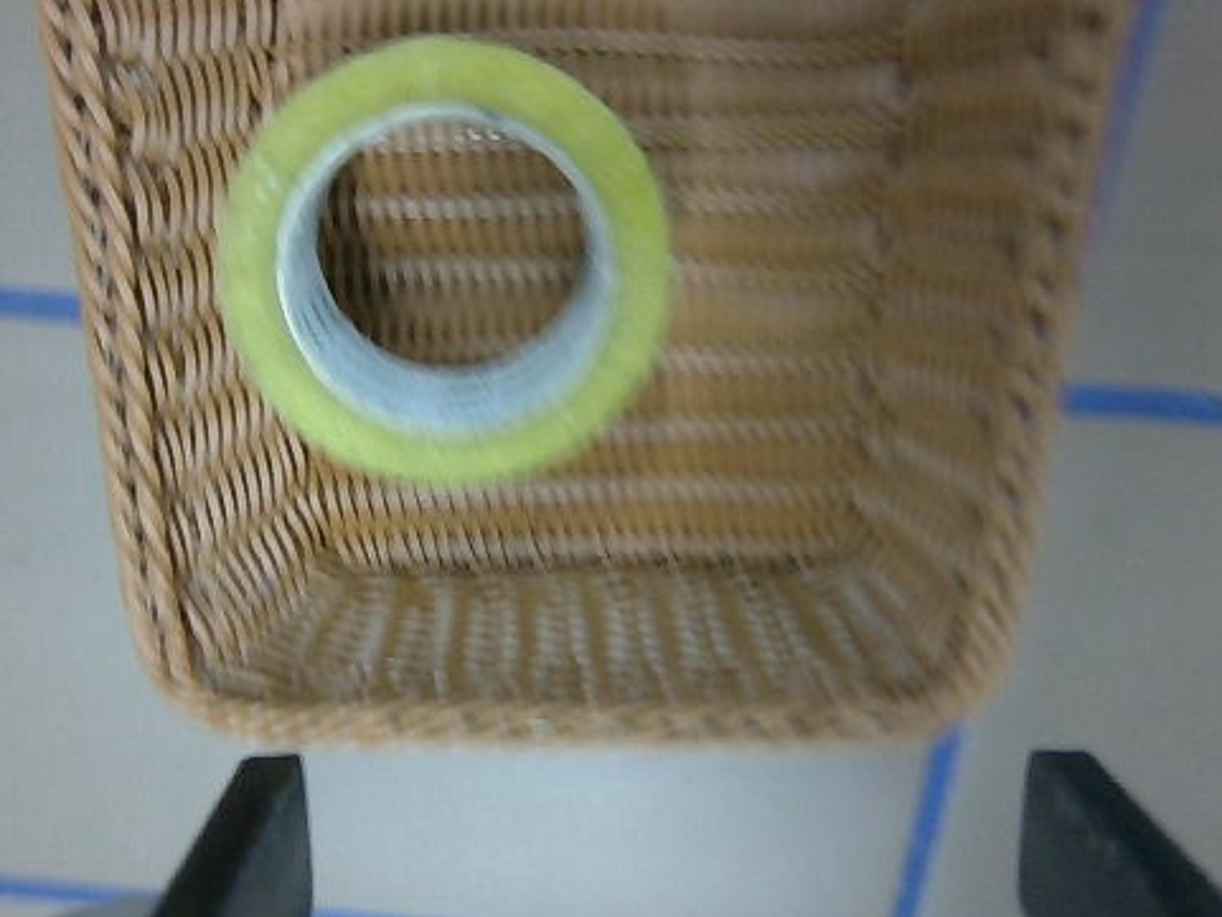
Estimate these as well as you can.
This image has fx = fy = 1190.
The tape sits 0.309 m from the camera.
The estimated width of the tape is 0.110 m.
